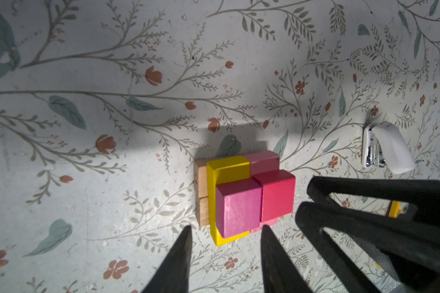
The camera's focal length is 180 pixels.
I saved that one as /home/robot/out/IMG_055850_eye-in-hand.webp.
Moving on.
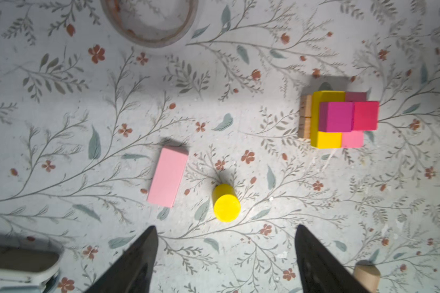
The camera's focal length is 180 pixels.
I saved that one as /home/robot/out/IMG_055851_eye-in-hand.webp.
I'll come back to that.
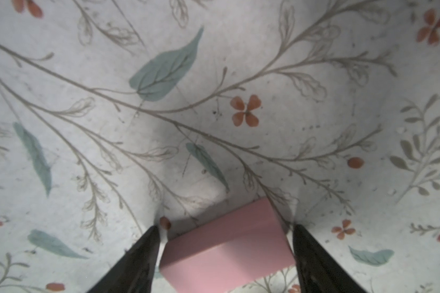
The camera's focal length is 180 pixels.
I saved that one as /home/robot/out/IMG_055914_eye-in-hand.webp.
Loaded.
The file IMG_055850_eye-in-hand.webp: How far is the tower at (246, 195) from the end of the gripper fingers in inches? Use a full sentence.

The gap between the jaw tips and the tower at (246, 195) is about 1.3 inches.

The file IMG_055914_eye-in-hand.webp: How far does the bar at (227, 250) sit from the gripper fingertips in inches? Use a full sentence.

The bar at (227, 250) is located 0.5 inches from the end effector's fingertips.

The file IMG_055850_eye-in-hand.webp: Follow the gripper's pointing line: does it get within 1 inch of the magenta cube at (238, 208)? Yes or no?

Yes

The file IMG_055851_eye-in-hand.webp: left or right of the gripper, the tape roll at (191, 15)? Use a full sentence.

In the photo, the tape roll at (191, 15) is found to the left of the gripper.

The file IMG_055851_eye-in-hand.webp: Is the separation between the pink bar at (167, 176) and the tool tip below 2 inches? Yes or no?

No

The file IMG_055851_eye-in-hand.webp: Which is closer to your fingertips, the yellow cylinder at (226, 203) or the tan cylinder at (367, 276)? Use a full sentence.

Given the yellow cylinder at (226, 203) and the tan cylinder at (367, 276), the closer one to the gripper is the yellow cylinder.

